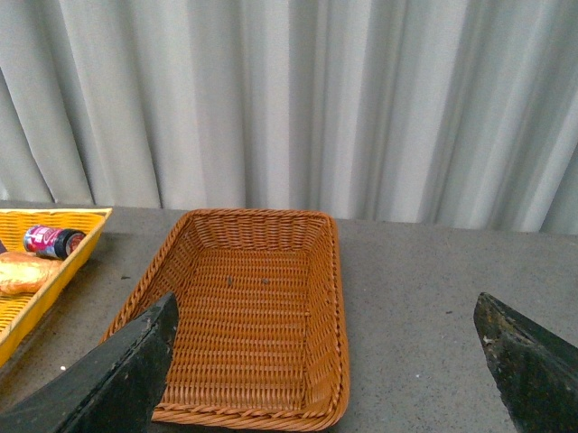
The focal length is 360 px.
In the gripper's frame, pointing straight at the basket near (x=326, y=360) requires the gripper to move down.
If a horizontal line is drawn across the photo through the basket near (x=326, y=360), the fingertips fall above it.
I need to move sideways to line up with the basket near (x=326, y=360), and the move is 2.9 centimetres right.
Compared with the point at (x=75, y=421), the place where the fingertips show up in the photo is higher.
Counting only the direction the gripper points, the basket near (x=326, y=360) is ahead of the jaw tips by 16.8 centimetres.
